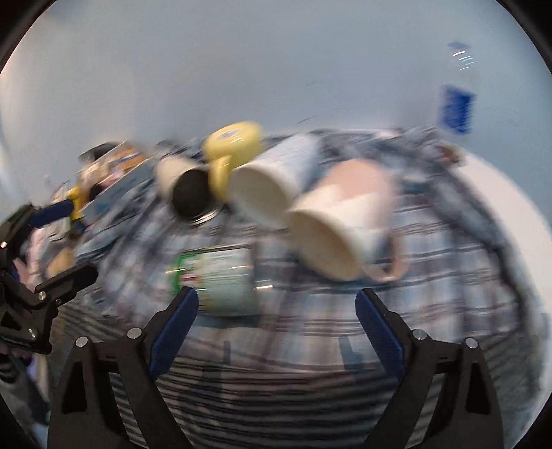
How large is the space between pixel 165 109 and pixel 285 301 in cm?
51.4

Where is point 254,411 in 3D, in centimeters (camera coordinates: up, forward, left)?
(-13.1, 11.1, 1.5)

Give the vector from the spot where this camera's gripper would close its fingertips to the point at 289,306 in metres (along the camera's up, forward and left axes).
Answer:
(-0.035, 0.062, -0.012)

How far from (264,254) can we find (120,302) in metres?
0.22

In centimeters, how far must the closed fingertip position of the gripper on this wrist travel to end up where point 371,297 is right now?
5.8

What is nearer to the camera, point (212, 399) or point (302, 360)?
point (212, 399)

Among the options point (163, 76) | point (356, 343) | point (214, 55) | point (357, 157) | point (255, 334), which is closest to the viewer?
point (356, 343)

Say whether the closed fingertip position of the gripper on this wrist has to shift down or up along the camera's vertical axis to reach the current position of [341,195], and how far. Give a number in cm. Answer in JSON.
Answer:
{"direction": "up", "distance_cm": 6.4}

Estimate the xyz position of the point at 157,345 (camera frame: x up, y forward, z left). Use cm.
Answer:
(-4.4, 6.3, 4.5)

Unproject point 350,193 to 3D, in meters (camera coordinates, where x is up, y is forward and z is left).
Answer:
(0.029, 0.156, -0.059)

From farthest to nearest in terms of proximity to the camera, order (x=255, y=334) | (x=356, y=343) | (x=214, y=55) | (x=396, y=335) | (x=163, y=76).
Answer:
(x=163, y=76), (x=214, y=55), (x=255, y=334), (x=356, y=343), (x=396, y=335)

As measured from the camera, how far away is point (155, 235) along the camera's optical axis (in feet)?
0.98

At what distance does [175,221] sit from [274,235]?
0.567 ft

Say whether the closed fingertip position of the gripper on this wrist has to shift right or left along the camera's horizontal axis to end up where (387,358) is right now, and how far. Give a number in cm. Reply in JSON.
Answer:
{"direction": "right", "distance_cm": 4.6}

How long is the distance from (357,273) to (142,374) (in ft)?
0.53

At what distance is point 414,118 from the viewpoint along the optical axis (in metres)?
0.35

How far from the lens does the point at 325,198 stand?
157 millimetres

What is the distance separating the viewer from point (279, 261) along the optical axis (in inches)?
8.94

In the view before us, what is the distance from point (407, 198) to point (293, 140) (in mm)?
177

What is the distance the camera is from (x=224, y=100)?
39.8 centimetres

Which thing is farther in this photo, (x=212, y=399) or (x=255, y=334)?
(x=255, y=334)

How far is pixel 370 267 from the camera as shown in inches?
6.69

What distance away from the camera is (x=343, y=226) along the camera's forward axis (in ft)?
0.46

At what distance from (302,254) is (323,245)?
0.04 metres

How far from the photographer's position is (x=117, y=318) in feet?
0.66

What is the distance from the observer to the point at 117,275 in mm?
262

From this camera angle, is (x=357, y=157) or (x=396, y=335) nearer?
(x=396, y=335)
